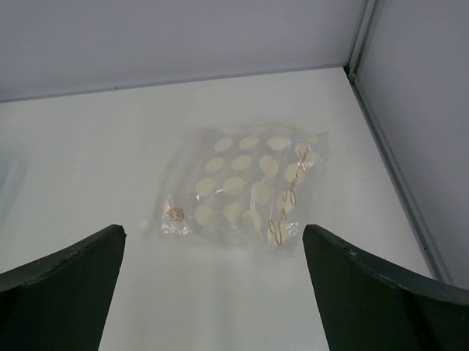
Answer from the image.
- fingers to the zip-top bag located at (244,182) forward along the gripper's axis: 0.272 m
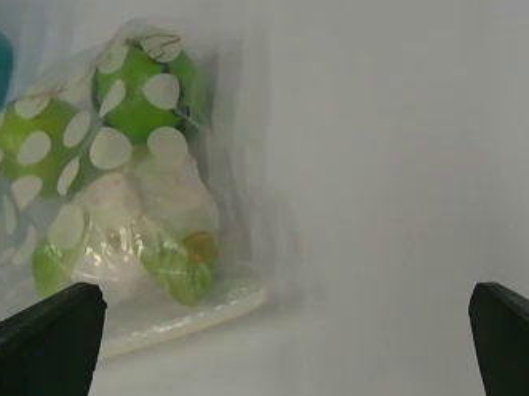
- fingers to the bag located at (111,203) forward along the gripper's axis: 0.178 m
